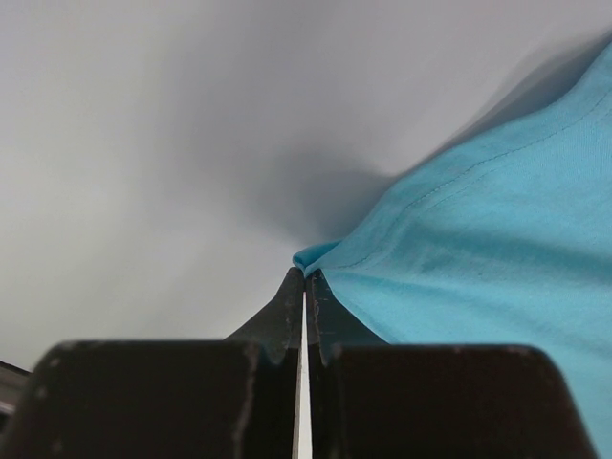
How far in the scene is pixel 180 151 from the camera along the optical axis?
14.3 centimetres

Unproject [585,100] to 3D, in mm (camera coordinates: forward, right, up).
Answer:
(119, 89, 42)

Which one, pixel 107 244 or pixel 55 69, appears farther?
pixel 107 244

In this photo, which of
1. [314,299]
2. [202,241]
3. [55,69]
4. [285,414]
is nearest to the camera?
[285,414]

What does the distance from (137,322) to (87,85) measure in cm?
11.4

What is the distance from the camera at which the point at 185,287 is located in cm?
17.8

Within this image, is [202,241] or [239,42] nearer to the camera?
[239,42]

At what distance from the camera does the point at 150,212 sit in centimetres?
15.6

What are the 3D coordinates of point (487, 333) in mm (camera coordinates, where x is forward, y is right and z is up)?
(149, 72, -41)

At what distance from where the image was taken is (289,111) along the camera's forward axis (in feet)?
0.445

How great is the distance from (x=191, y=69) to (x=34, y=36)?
2.00 inches

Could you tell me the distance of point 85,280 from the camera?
17.5 centimetres

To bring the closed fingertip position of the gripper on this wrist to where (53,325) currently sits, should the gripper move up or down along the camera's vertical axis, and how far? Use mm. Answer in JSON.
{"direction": "down", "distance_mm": 31}

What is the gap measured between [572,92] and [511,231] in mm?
49

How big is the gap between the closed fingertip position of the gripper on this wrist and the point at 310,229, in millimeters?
22

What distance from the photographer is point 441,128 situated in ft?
0.453

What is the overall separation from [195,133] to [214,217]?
3.6 cm

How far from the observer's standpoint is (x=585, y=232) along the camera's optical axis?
127mm

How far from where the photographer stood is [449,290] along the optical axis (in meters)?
0.137

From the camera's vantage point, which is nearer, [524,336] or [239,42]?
[239,42]

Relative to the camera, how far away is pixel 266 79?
0.130 metres

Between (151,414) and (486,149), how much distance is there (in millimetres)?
120

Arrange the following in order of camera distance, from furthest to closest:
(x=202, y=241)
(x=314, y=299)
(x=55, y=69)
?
(x=202, y=241), (x=55, y=69), (x=314, y=299)

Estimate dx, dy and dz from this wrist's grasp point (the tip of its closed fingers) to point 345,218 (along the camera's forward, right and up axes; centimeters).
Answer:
(0.8, 1.7, 2.3)

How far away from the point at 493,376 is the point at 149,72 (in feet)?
0.451

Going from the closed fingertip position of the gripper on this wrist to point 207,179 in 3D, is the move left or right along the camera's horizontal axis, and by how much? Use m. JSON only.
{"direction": "left", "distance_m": 0.039}

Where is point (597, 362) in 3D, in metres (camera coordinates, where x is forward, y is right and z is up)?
(0.158, 0.123, -0.057)
